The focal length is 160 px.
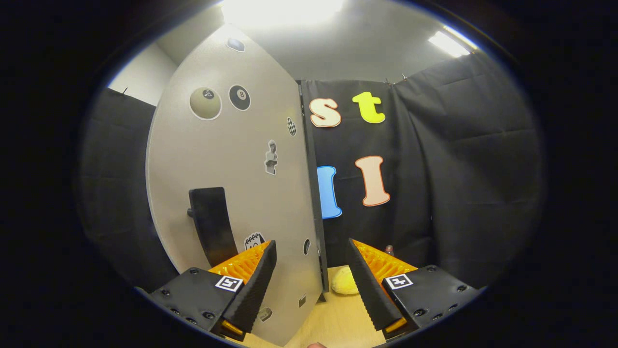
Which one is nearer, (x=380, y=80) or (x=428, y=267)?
(x=428, y=267)

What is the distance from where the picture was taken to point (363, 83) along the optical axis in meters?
0.97

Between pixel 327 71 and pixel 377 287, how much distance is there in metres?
1.45

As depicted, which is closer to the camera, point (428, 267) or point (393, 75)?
point (428, 267)

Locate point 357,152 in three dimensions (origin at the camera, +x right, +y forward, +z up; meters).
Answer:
(0.260, 0.901, 0.189)

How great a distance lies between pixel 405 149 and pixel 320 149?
0.54m

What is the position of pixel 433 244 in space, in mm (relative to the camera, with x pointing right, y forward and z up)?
(714, 660, -439)

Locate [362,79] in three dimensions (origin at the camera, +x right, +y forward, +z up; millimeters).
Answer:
(397, 999, 940)

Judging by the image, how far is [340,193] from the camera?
877 mm

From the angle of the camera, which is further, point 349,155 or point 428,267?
point 349,155

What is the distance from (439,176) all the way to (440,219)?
273mm

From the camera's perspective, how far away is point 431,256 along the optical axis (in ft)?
2.12

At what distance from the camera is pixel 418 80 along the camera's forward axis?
70.7 cm

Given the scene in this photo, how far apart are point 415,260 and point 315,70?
1.76 meters

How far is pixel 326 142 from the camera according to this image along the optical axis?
0.91m

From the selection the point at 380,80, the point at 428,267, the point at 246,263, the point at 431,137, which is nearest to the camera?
the point at 428,267

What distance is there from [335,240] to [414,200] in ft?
1.77

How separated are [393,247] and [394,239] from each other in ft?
0.19

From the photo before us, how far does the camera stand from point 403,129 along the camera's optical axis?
87.4 cm

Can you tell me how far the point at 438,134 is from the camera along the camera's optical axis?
672 mm

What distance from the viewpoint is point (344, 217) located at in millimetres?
862

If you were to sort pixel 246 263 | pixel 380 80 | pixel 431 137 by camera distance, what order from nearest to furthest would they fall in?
pixel 246 263 → pixel 431 137 → pixel 380 80

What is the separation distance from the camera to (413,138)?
2.739 feet
